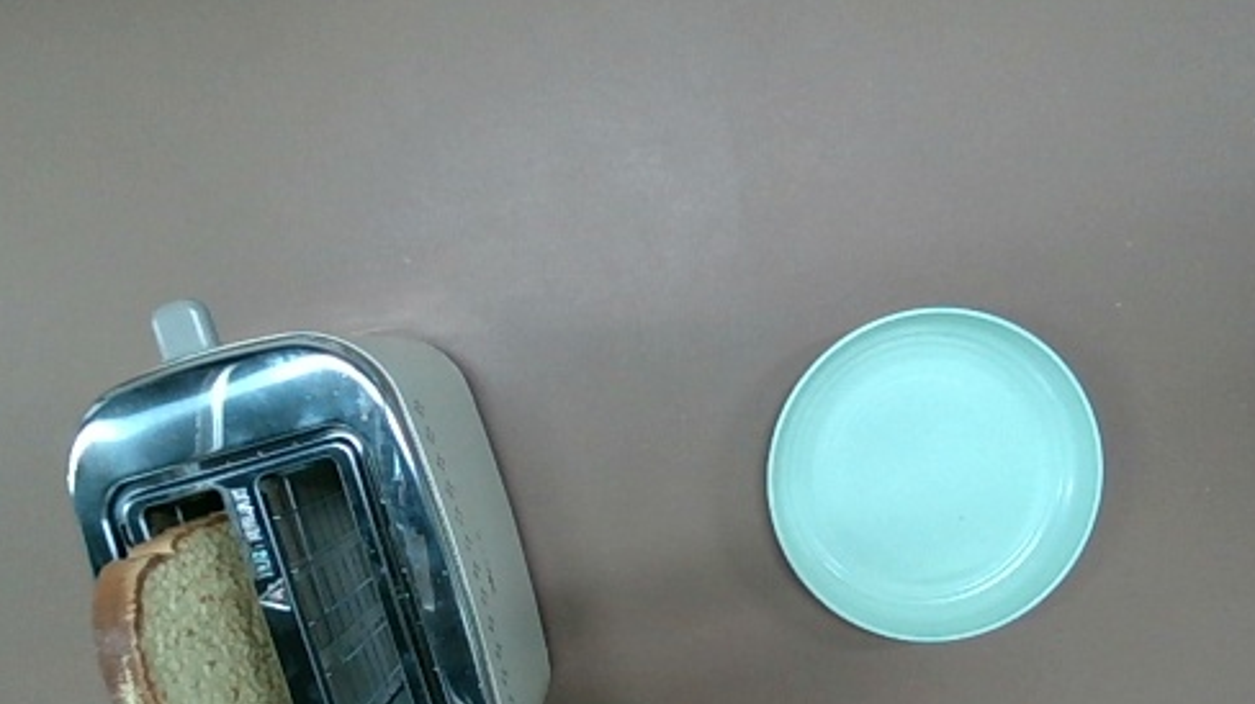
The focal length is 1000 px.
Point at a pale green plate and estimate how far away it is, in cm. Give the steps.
Location: (934, 474)
Endpoints: (767, 476), (1101, 476)
Size in the image = 1101 - 767 = 334 px
Actual size ≈ 19.9 cm
Depth = focal length · actual size / size in the image = 1000 · 19.9 / 334 = 59.6 cm
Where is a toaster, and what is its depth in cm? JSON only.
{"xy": [484, 574], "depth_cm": 47.7}
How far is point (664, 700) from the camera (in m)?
0.622
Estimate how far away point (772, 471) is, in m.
0.587
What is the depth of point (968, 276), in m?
0.594
